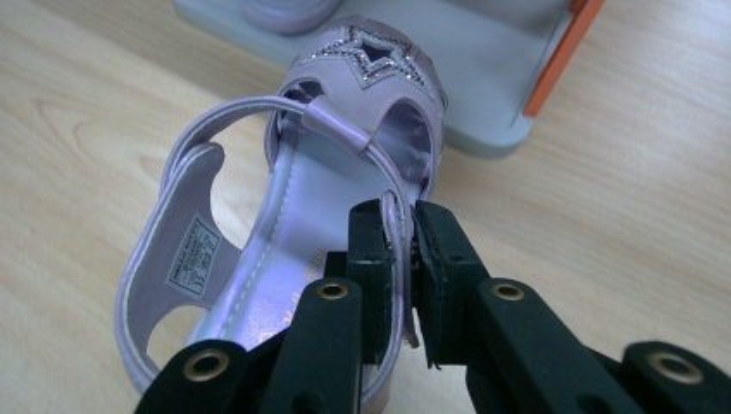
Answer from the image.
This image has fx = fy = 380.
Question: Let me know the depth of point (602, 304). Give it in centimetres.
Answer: 17.1 centimetres.

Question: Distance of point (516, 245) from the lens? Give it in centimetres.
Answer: 18.1 centimetres.

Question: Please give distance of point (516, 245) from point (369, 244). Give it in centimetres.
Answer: 12.3 centimetres.

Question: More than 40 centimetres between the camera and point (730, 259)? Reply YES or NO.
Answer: NO.

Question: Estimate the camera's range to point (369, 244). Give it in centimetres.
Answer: 8.3 centimetres.

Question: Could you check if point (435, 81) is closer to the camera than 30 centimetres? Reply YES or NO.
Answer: YES.

